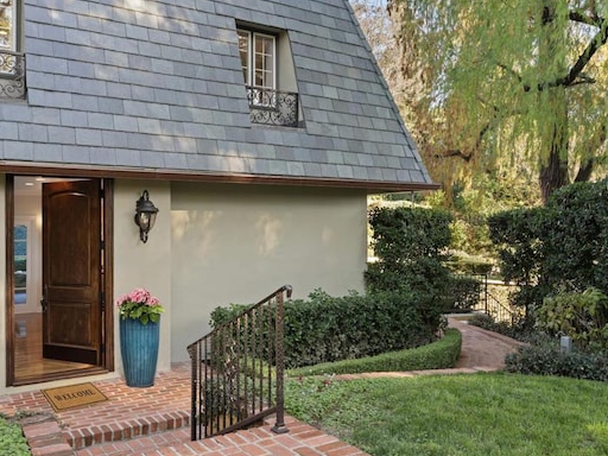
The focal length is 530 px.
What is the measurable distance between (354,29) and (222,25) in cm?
304

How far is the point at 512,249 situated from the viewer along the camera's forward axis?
1121 centimetres

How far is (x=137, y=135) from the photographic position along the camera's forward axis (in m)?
6.73

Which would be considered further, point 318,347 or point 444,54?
point 444,54

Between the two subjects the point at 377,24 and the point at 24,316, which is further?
the point at 377,24

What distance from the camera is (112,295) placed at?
6.75 metres

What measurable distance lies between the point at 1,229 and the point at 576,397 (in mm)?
6407

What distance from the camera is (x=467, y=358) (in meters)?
8.83

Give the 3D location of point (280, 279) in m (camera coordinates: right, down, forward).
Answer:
(-0.38, 0.84, 8.70)

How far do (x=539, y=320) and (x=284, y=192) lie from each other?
14.9ft

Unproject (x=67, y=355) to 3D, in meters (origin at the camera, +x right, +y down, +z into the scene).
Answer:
(-3.15, 1.70, 7.11)

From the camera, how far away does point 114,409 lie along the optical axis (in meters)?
5.68

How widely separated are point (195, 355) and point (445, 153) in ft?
38.0

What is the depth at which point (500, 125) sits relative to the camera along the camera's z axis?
32.5 feet

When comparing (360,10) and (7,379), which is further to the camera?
(360,10)

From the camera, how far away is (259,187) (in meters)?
8.38

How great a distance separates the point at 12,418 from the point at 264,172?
425cm

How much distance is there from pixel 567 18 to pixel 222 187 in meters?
6.16

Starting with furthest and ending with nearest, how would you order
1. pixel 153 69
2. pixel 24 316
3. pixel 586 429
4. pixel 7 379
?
1. pixel 24 316
2. pixel 153 69
3. pixel 7 379
4. pixel 586 429

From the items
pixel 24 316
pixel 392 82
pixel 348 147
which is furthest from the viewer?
pixel 392 82

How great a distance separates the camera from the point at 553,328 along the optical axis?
8121mm

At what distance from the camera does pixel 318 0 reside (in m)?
9.95

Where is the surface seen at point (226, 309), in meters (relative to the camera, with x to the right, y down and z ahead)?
(-1.07, 1.12, 7.36)
